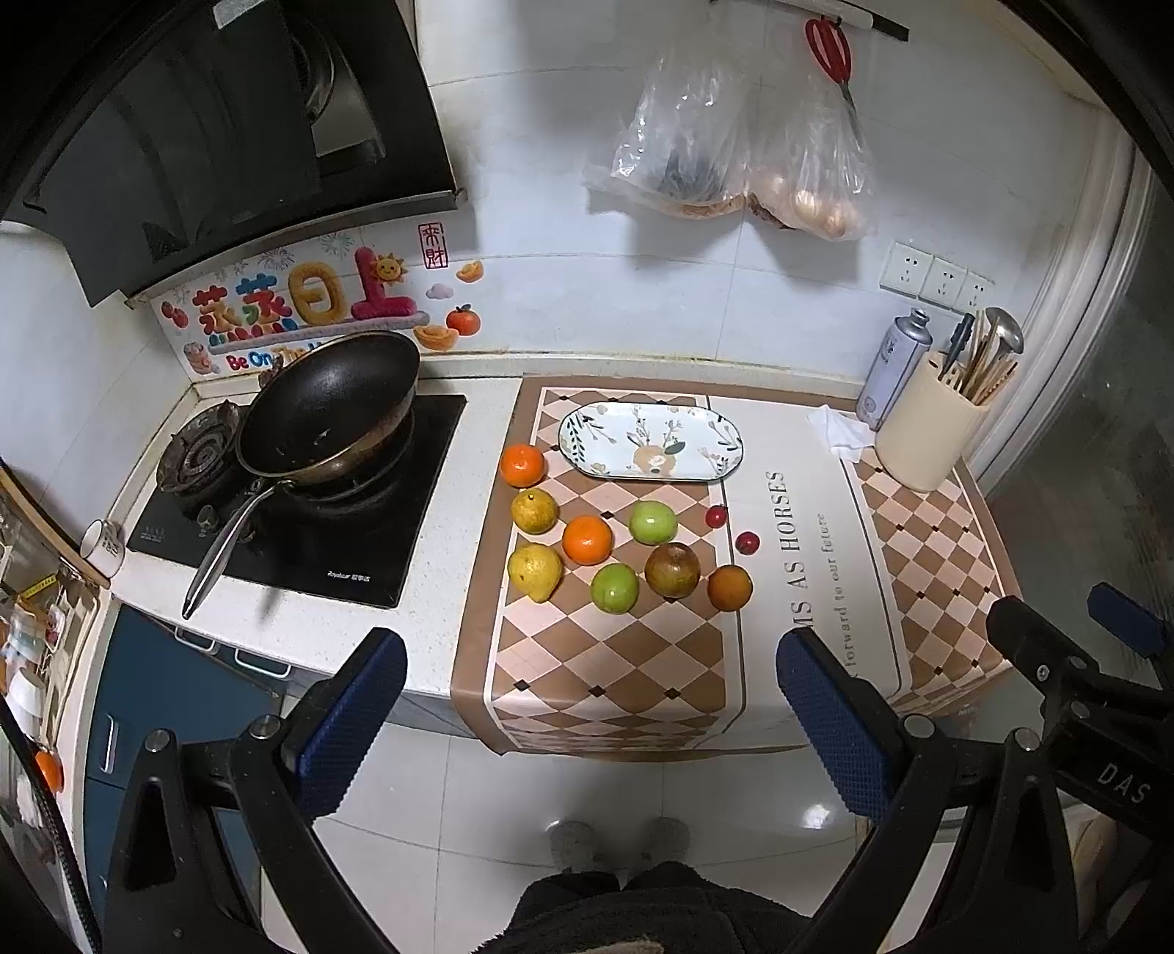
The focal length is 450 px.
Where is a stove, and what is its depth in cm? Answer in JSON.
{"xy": [340, 538], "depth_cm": 56.5}
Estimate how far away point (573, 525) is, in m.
0.538
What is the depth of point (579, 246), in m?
0.594
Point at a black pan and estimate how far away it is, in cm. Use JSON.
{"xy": [323, 415], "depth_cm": 63.2}
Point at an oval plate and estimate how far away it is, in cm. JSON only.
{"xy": [617, 439], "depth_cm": 67.4}
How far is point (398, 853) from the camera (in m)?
0.849
